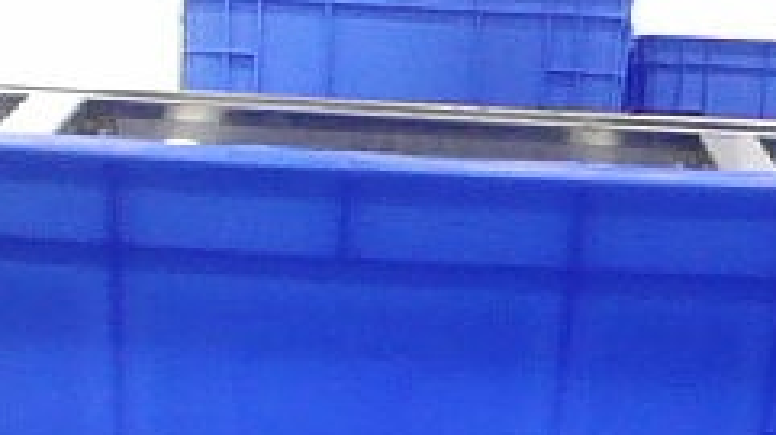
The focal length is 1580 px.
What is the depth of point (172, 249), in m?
0.477
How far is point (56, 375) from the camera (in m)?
0.496
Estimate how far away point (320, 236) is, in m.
0.473
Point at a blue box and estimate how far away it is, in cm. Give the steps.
Location: (265, 27)
Endpoints: (185, 25), (625, 48)
Apparent span = √((625 − 185)² + (48 − 25)²) = 441 px
True span ≈ 41.2 cm
Distance = focal length × true span ÷ apparent span = 1580 × 41.2 ÷ 441 = 147.6 cm
